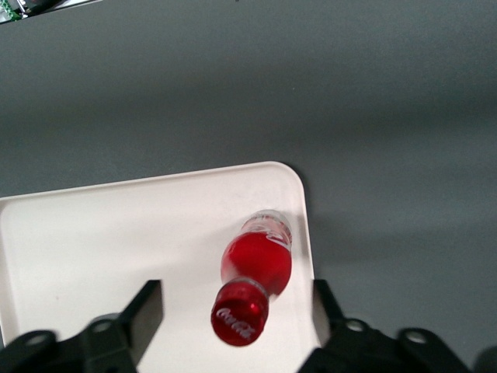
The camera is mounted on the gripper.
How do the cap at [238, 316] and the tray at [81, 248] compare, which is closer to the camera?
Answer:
cap
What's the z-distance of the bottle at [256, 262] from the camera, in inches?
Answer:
8
